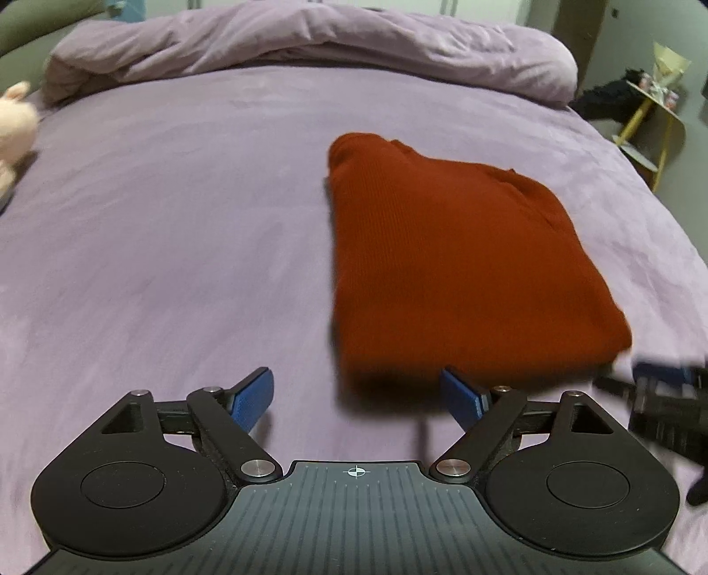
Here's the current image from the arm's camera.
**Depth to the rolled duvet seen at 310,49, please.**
24.7 inches or so.

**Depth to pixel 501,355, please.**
6.4 inches or so.

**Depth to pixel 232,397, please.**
4.0 inches or so.

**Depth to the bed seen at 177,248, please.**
9.7 inches or so.

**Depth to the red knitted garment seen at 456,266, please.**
7.3 inches or so.

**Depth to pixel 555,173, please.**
15.7 inches or so.

